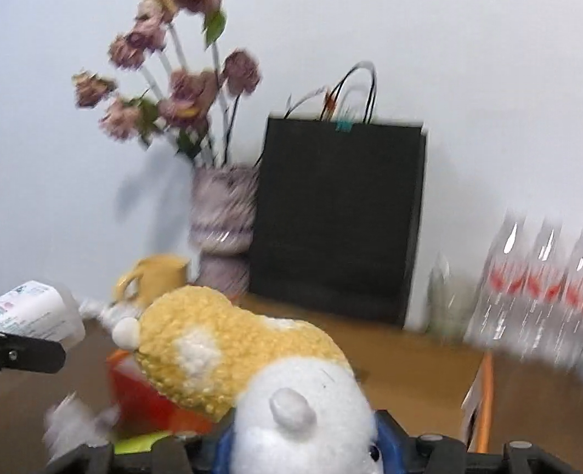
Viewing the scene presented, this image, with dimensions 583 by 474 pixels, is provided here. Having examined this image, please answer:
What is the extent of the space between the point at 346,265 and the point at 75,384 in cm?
40.7

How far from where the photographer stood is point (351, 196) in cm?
58.6

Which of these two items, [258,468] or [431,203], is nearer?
[258,468]

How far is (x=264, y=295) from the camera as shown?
0.66 m

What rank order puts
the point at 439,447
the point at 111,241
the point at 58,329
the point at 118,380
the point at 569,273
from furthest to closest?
the point at 111,241 > the point at 569,273 > the point at 118,380 > the point at 58,329 > the point at 439,447

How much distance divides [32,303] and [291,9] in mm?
706

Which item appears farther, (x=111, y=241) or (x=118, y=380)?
(x=111, y=241)

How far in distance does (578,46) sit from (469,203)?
34.6 cm

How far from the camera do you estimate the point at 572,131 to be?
52.1 cm

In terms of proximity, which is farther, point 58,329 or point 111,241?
point 111,241

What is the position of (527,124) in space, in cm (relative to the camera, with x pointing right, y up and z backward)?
(36.5, 19.6, -55.4)

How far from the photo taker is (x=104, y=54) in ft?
3.09

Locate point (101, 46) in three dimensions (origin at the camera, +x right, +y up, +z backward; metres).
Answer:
(-0.512, 0.545, -0.946)

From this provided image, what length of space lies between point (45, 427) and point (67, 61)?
108.7 cm

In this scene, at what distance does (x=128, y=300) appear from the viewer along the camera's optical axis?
0.63 meters

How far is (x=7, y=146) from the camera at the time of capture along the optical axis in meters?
1.22

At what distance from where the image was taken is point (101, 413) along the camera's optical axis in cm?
34.6

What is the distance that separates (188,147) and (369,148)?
31.2 centimetres

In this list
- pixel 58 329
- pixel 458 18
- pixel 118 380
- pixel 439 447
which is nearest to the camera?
pixel 439 447

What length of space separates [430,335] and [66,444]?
0.54 meters

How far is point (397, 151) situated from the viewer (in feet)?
1.79

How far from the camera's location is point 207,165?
685 millimetres

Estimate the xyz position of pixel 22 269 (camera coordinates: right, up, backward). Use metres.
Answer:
(-0.981, -0.068, -1.257)
